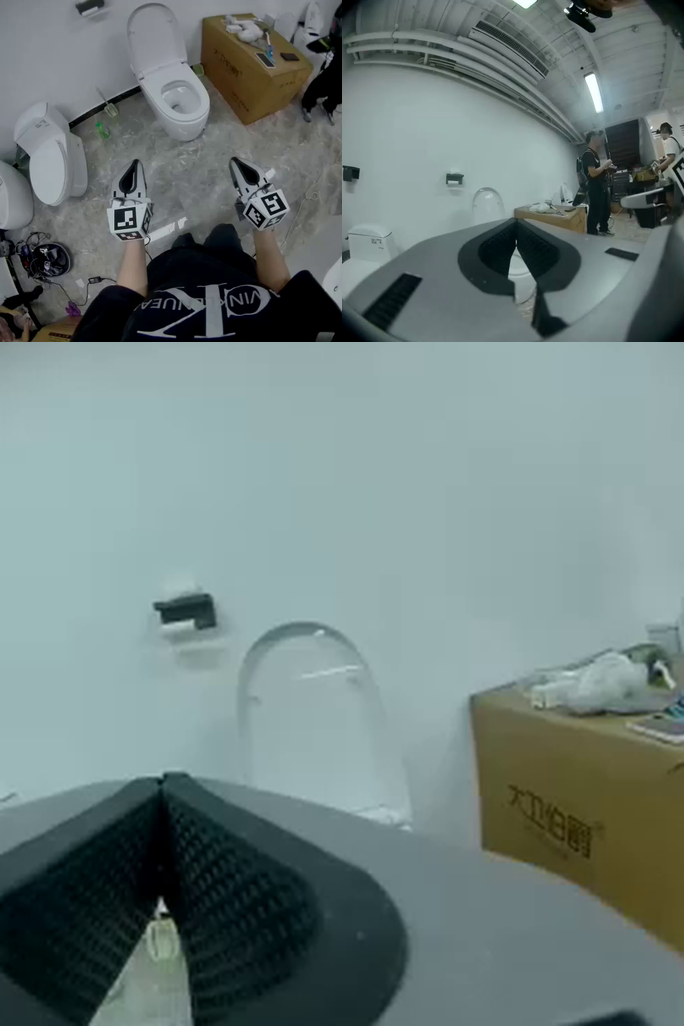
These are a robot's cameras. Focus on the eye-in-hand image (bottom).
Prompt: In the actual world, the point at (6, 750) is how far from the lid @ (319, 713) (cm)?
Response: 103.2 cm

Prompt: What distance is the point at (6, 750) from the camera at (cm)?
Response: 111.9 cm

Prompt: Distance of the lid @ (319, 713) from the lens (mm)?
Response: 1088 mm

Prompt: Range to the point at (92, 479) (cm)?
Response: 108.7 cm

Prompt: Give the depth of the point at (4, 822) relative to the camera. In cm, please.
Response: 7.1 cm

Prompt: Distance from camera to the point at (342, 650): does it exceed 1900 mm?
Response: No

